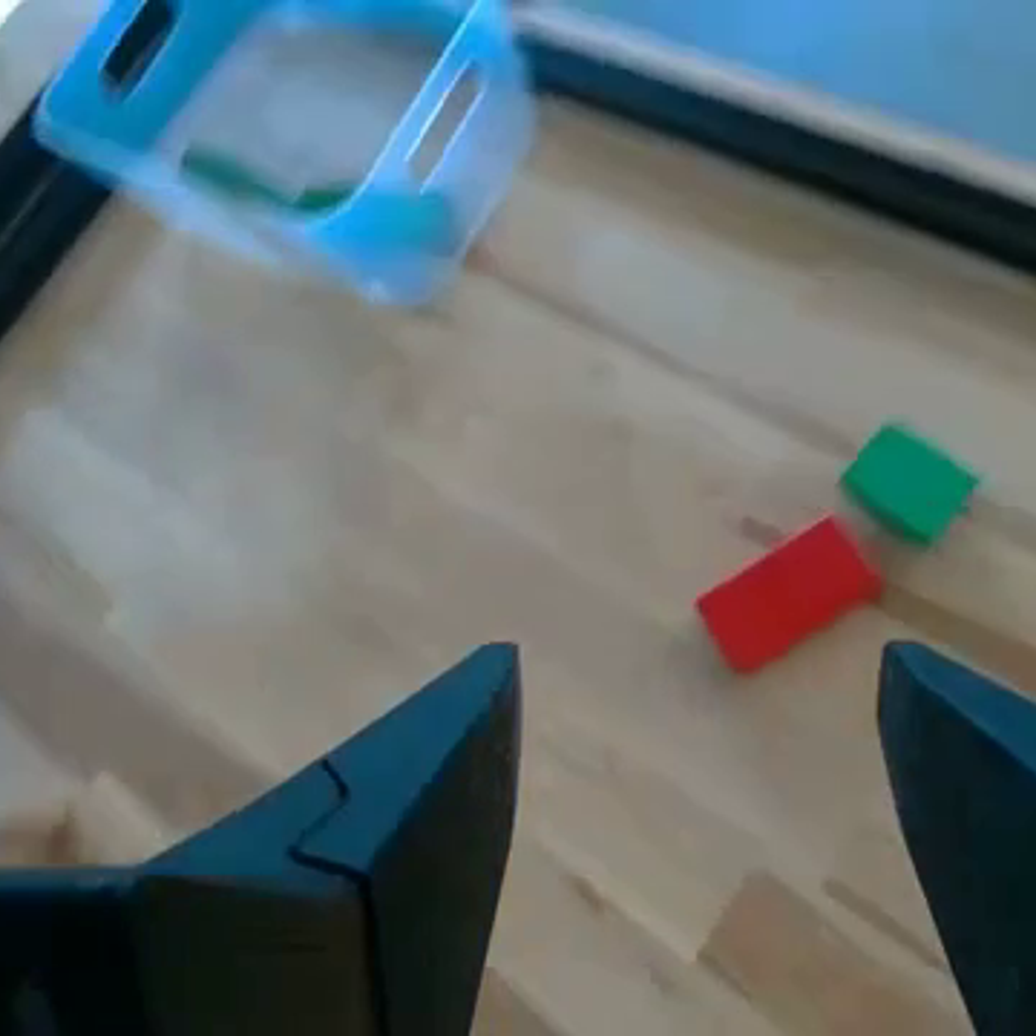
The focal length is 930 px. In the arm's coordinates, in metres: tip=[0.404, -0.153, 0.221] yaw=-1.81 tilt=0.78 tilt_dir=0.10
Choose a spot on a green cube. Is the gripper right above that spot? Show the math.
Green cube: pixel (910, 482)
Spot straight below the gripper: (863, 806)
Gap right in the image ≈ 0.027 m
Gap up in the image ≈ 0.105 m
Image right, in the arm's axes = (cos(yaw), sin(yaw)) = (cos(-1.81), sin(-1.81)) = (-0.237, -0.972)
Image up, in the arm's axes = (-sin(yaw), cos(yaw)) = (0.972, -0.237)
Move = gap right × image right + gap up × image up = 0.027 × (-0.237, -0.972) + 0.105 × (0.972, -0.237) = (0.096, -0.051) m
Goal = tip + move = (0.404, -0.153) + (0.096, -0.051) = (0.500, -0.204) m
Length of the move = √(0.096² + (-0.051)²) = 0.109 m
Lined up (within 0.02 m)? 0.109 ≥ 0.02, so no
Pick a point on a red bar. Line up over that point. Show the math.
Red bar: pixel (787, 594)
Spot straight below the gripper: (863, 806)
Gap right in the image ≈ -0.019 m
Gap up in the image ≈ 0.071 m
Image right, in the arm's axes = (cos(yaw), sin(yaw)) = (cos(-1.81), sin(-1.81)) = (-0.237, -0.972)
Image up, in the arm's axes = (-sin(yaw), cos(yaw)) = (0.972, -0.237)
Move = gap right × image right + gap up × image up = -0.019 × (-0.237, -0.972) + 0.071 × (0.972, -0.237) = (0.074, 0.002) m
Goal = tip + move = (0.404, -0.153) + (0.074, 0.002) = (0.478, -0.151) m
Length of the move = √(0.074² + 0.002²) = 0.074 m
Lined up already (within 0.02 m)? 0.074 ≥ 0.02, so no
